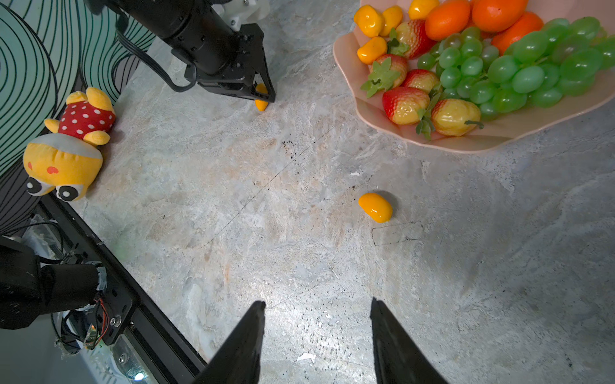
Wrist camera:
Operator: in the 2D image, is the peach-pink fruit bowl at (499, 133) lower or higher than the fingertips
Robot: higher
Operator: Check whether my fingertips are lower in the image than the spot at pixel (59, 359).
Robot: no
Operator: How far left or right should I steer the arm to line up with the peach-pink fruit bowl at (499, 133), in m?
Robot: 0.169 metres to the right
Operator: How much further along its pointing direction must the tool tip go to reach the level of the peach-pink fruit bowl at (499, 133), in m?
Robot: approximately 0.136 metres
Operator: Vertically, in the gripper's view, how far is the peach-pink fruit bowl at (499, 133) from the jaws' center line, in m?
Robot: 0.043 metres up
